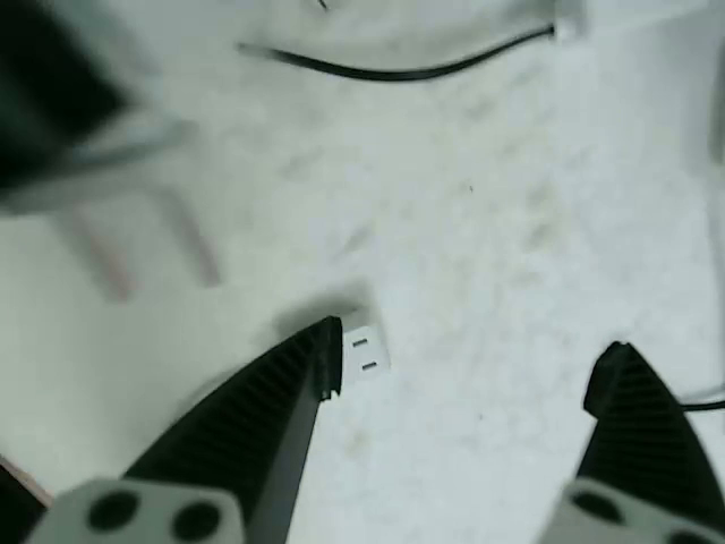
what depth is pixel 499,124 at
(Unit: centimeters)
I'd say 24.0 cm.
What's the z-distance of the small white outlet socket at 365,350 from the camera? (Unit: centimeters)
Roughly 24.1 cm from the viewpoint.
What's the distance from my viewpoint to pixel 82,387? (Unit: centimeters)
It's about 26.0 cm away.
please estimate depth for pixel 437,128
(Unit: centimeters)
Approximately 24.0 cm.
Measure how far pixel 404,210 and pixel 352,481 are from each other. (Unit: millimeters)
~151 mm
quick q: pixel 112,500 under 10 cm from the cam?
yep
